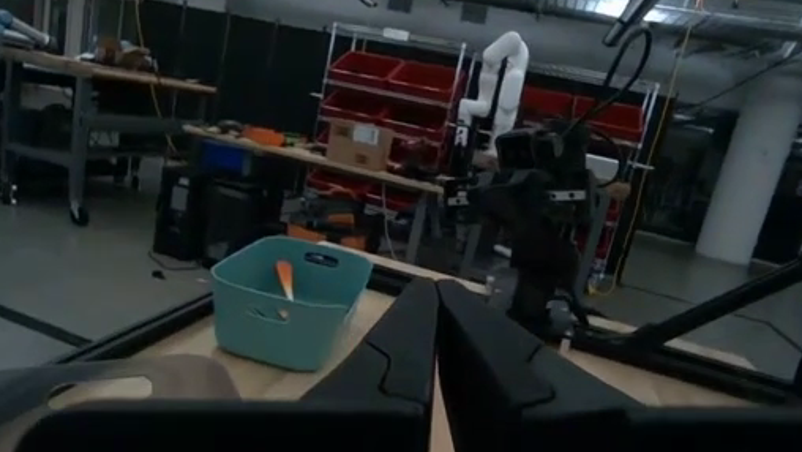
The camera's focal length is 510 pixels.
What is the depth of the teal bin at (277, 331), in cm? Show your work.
Actual size ≈ 13.4 cm
Edge pixels: (213, 284), (349, 318)
Apparent size = sqrt((349 - 213)^2 + (318 - 284)^2) = 140 px
Distance = focal length * actual size / apparent size = 510 * 13.4 / 140 = 48.8 cm
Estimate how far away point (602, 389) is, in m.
0.061
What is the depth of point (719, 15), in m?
3.557
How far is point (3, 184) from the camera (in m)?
3.271
